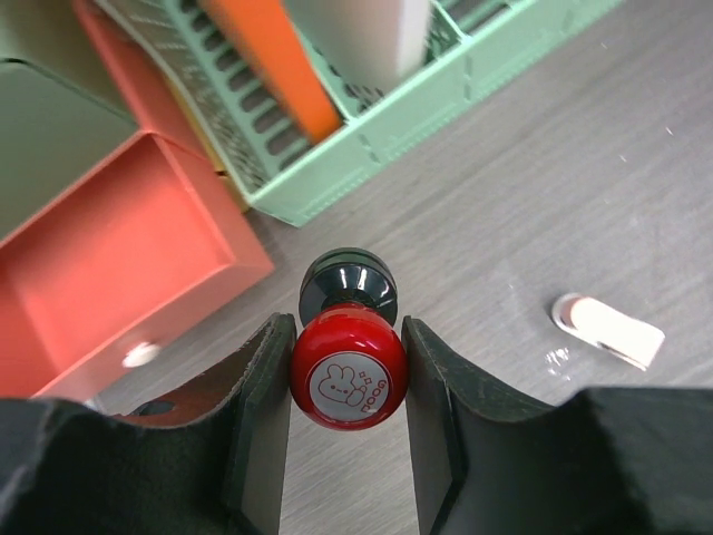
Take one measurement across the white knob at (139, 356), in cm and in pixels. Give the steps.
Actual span ≈ 2.2 cm
Endpoints: (124, 366), (156, 345)
Span in the image = √((156 - 124)² + (366 - 345)²) = 38 px
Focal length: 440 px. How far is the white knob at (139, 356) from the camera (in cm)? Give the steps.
Distance from the camera = focal length × actual span / span in the image = 440 × 2.2 / 38 = 25.5 cm
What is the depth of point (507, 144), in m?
0.33
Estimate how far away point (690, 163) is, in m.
0.30
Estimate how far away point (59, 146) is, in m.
0.20
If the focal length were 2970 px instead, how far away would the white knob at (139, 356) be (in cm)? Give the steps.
Distance from the camera = focal length × actual span / span in the image = 2970 × 2.2 / 38 = 171.9 cm
